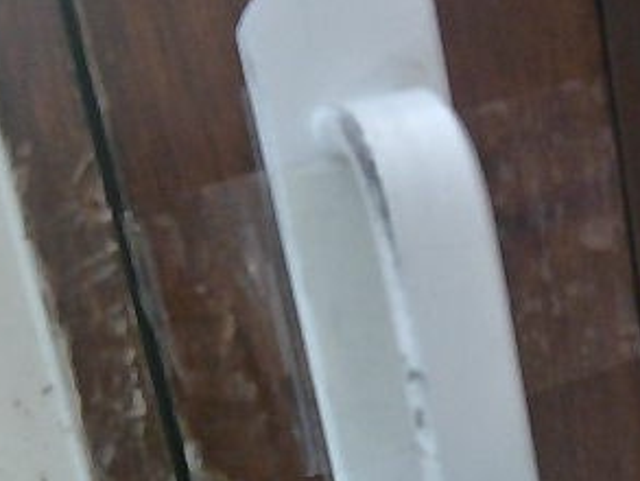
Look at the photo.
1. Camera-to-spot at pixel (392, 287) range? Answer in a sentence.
The spot at pixel (392, 287) has a depth from the camera of 12.7 cm.
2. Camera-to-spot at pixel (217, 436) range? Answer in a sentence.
The spot at pixel (217, 436) has a depth from the camera of 15.7 cm.
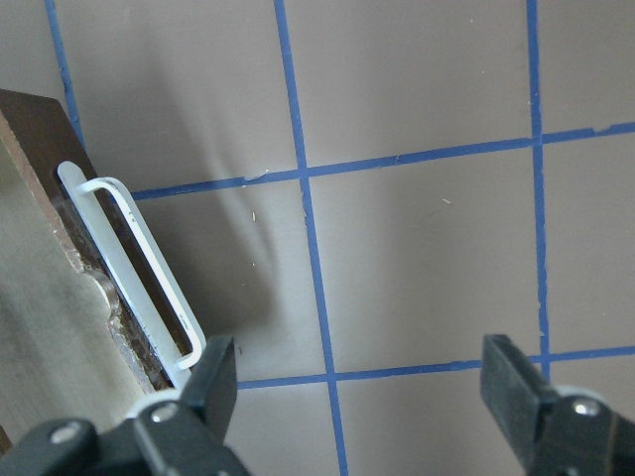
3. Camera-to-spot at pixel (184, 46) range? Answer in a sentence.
The spot at pixel (184, 46) has a depth from the camera of 47.1 cm.
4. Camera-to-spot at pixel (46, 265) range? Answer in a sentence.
The spot at pixel (46, 265) has a depth from the camera of 39.9 cm.
